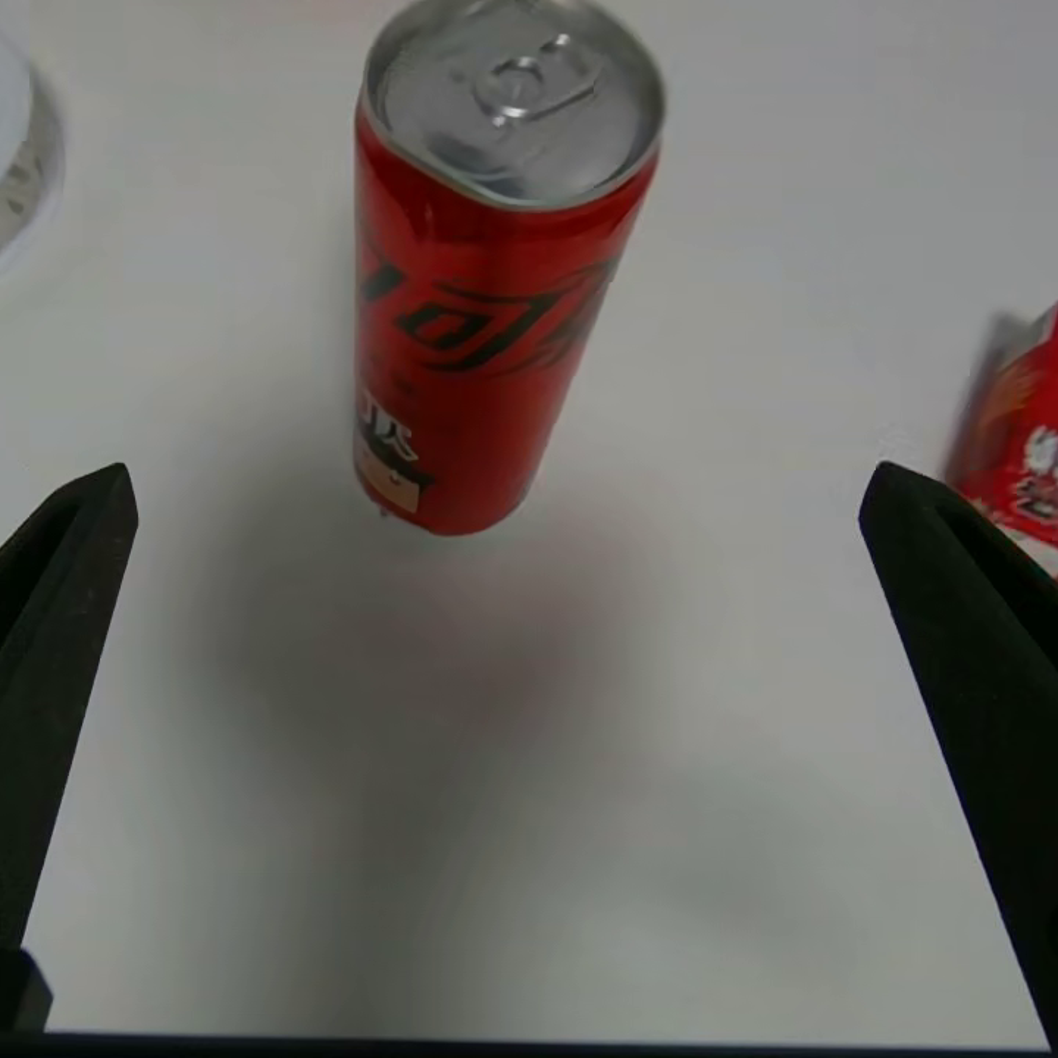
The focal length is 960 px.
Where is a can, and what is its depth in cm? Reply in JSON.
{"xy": [513, 97], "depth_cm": 16.4}
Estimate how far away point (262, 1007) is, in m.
0.244
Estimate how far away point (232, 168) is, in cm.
34.3
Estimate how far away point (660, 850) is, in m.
0.263
